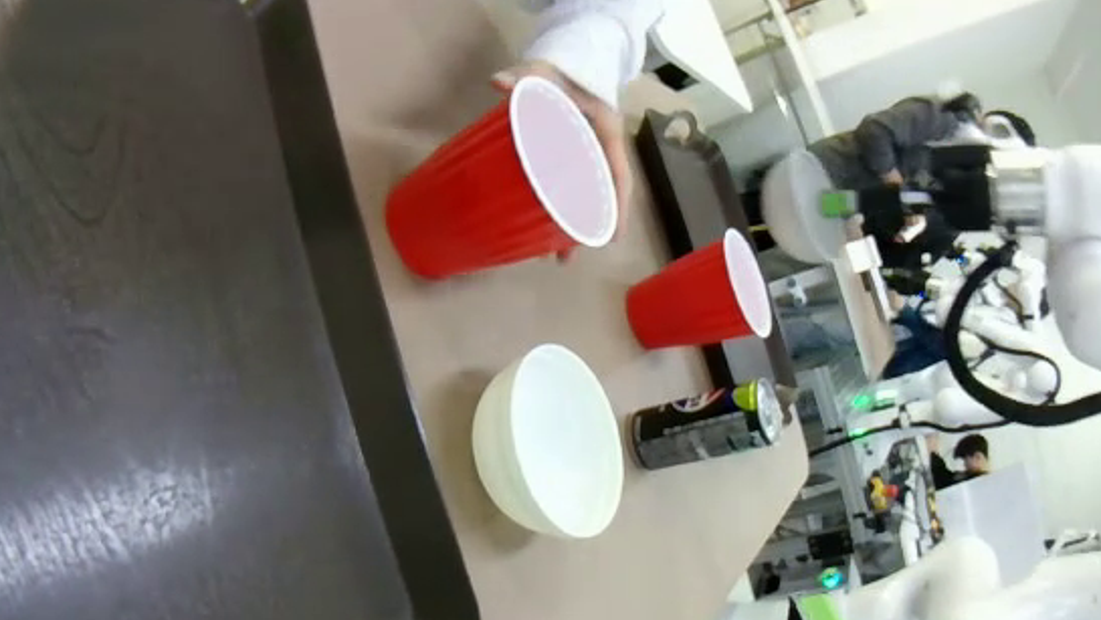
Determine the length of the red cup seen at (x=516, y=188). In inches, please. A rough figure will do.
5

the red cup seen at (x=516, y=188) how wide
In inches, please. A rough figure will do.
3

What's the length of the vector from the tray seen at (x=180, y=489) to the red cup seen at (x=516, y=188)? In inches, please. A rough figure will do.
8

